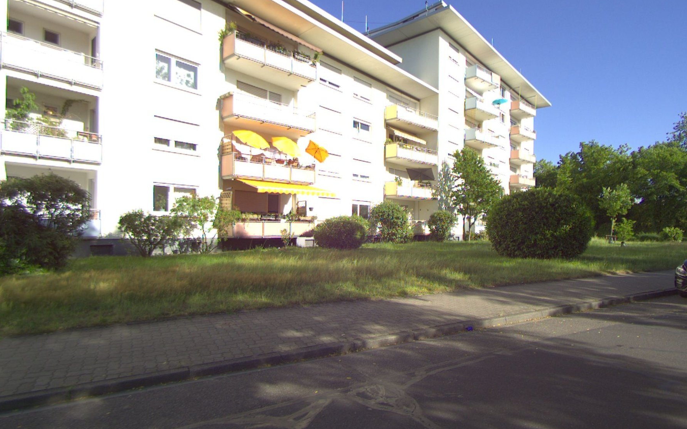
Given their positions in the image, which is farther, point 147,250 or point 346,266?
point 147,250

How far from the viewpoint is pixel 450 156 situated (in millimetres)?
33603

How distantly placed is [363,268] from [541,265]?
6.19 metres

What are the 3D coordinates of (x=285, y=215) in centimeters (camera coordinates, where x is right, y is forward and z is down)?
(-295, 1966, 7)

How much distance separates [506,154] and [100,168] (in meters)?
41.4

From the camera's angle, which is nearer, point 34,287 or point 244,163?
point 34,287

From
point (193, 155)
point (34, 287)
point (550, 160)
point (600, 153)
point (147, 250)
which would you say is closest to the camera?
point (34, 287)

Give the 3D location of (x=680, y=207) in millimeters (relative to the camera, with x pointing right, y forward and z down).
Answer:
(38247, 42724, -775)

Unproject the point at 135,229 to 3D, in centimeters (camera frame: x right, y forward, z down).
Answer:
(-757, 1398, 54)

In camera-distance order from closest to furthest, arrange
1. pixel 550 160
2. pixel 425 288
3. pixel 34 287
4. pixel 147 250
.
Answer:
pixel 34 287 → pixel 425 288 → pixel 147 250 → pixel 550 160

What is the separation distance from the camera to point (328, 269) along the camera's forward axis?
9.01 metres

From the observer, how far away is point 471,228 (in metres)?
34.5

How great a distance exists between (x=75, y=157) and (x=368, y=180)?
1776cm

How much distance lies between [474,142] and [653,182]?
21.5 m

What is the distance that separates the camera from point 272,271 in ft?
27.6

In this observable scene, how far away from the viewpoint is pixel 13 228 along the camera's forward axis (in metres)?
9.15

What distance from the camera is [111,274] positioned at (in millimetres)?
7479

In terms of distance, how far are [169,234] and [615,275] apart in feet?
48.2

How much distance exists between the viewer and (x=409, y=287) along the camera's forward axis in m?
8.11

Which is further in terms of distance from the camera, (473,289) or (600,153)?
(600,153)

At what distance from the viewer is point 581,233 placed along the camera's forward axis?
14.4 meters

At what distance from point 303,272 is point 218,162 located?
11.8 metres

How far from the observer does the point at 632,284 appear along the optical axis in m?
9.56
